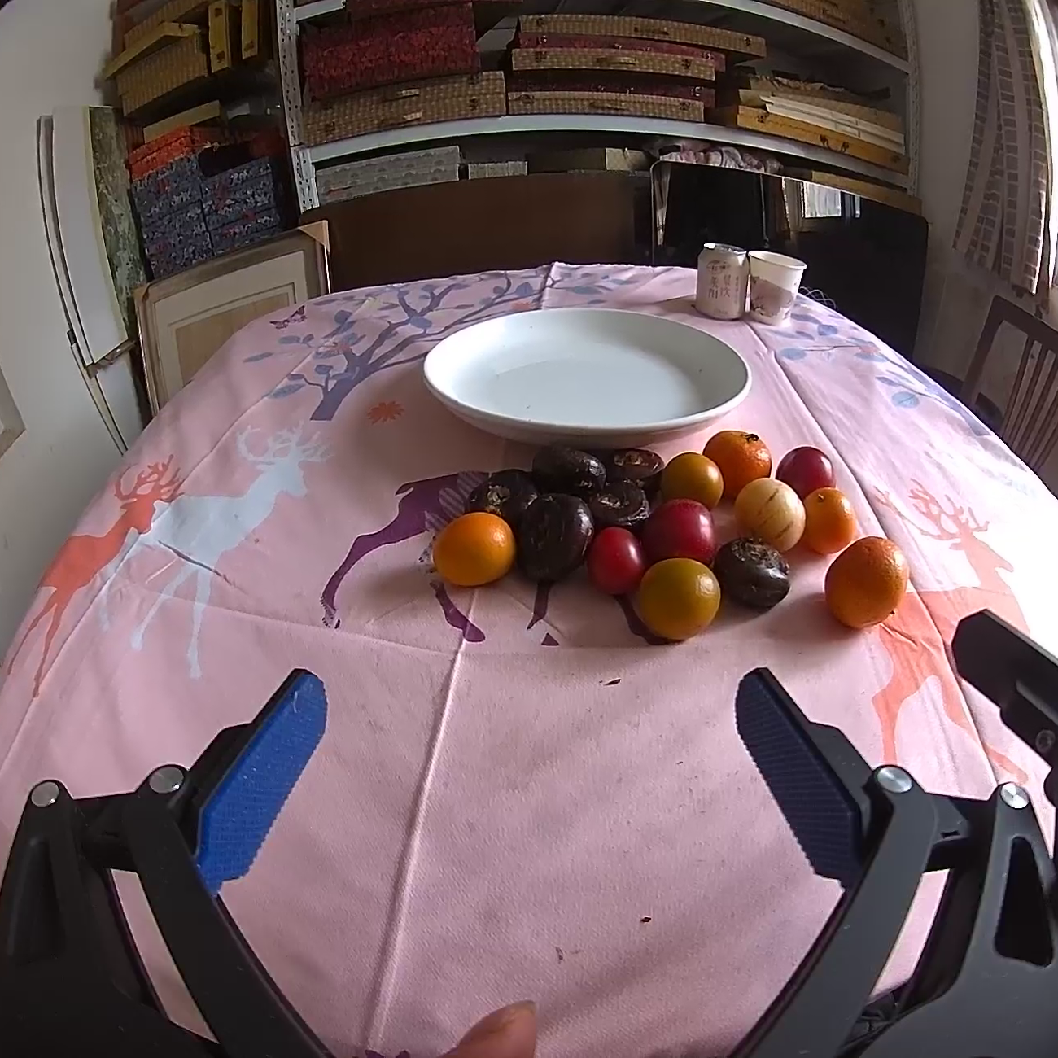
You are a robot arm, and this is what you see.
Nudging the smooth orange fruit seen at <868, 578> so it sits further from the image's vertical centre line means moving it which way, right or left?
Options: left | right
right

In which direction, leftward or rightward from the camera, would a sideways sweep of the dark round fruit seen at <557, 526> bring it into contact with the smooth orange fruit seen at <868, 578>?
Options: rightward | leftward
rightward

